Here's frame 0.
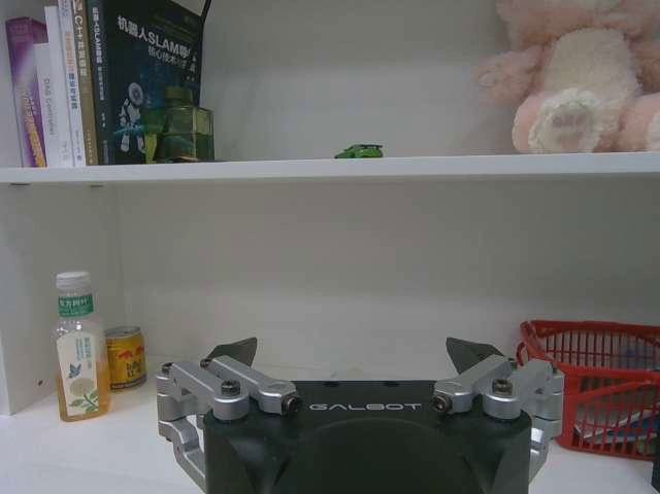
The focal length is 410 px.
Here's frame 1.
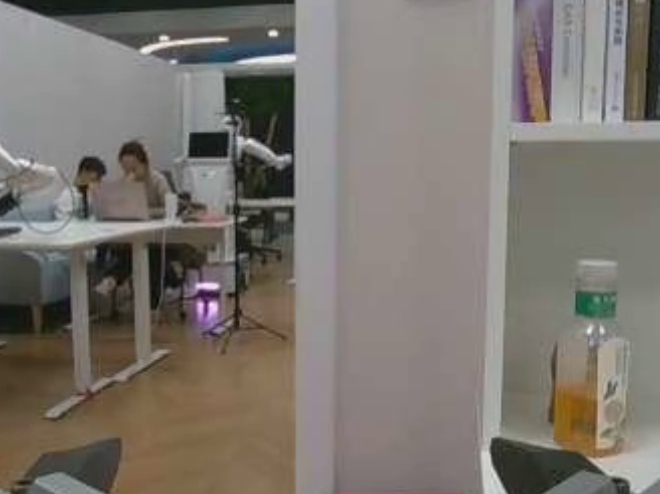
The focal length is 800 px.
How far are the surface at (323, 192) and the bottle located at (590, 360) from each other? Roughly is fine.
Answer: I'd say 431 millimetres.
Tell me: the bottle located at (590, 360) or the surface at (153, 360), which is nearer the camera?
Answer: Should be the bottle located at (590, 360).
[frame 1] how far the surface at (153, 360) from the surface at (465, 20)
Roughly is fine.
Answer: I'd say 3329 millimetres.
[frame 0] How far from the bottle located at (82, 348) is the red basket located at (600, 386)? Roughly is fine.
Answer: That's roughly 645 millimetres.
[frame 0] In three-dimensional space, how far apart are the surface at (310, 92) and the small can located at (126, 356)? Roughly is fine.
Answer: Somewhere around 510 millimetres.
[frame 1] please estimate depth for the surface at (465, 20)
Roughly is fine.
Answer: Roughly 1053 millimetres from the viewpoint.
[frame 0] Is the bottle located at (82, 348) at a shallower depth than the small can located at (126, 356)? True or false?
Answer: True
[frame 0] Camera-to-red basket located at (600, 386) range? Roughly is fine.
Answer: Estimated at 449 millimetres.
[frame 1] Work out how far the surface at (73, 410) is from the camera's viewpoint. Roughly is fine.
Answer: 3286 millimetres from the camera.
